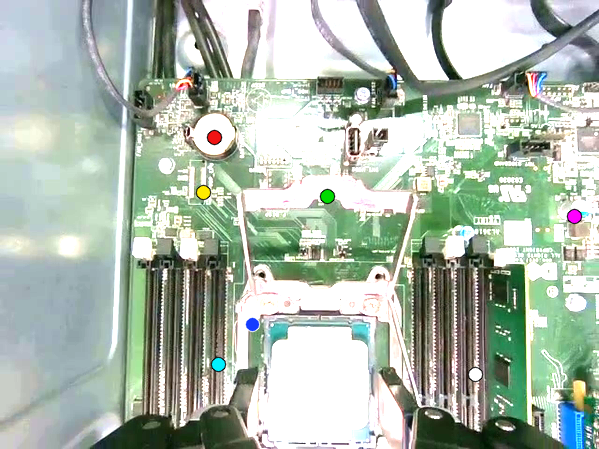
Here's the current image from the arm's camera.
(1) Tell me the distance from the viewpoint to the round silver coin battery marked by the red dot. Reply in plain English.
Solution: The distance between the camera and the round silver coin battery marked by the red dot comes out to 174 millimeters.
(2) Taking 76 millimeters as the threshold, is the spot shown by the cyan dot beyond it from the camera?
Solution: Yes.
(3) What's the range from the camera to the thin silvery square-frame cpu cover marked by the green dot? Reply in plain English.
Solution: The depth of the thin silvery square-frame cpu cover marked by the green dot is 177 millimeters.
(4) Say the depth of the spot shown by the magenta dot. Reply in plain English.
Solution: Seen from the camera, the spot shown by the magenta dot lies at a depth of 173 millimeters.
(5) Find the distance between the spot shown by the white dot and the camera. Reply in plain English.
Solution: From the look of it, the spot shown by the white dot is 168 millimeters from the camera.
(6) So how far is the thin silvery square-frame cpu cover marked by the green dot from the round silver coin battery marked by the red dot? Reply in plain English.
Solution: The distance from the thin silvery square-frame cpu cover marked by the green dot to the round silver coin battery marked by the red dot is 60 millimeters.
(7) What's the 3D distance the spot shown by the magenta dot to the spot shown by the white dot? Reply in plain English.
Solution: Taking depth into account, the spot shown by the magenta dot and the spot shown by the white dot are 88 millimeters apart.
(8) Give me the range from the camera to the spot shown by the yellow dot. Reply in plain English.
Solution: The spot shown by the yellow dot has a depth from the camera of 178 millimeters.
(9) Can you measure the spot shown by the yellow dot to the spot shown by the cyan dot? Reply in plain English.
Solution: The distance of the spot shown by the yellow dot from the spot shown by the cyan dot is about 81 millimeters.
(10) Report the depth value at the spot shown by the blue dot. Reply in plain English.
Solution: The depth of the spot shown by the blue dot is 172 millimeters.
